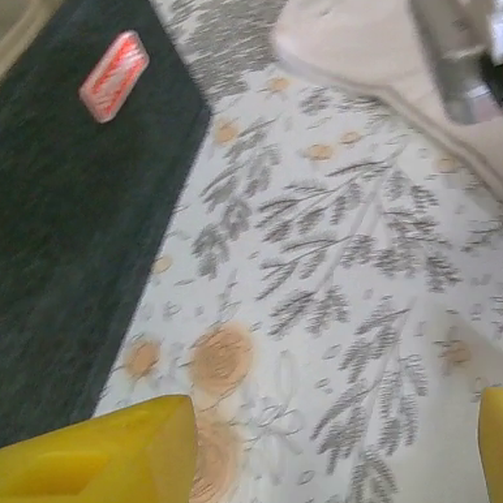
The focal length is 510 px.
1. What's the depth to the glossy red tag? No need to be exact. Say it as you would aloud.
Twenty-three centimetres
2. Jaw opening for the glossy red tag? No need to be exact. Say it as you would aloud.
Two centimetres
